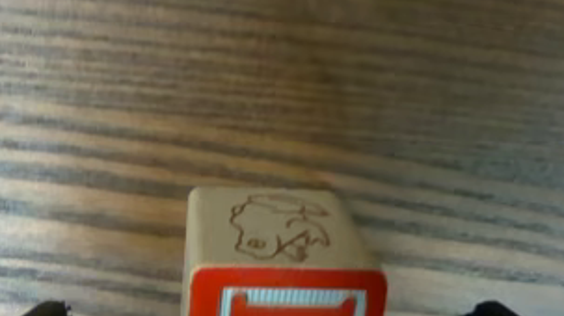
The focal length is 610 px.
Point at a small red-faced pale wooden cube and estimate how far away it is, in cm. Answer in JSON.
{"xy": [285, 285], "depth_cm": 8.8}
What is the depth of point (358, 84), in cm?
11.3
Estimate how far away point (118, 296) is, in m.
0.119
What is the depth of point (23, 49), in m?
0.103
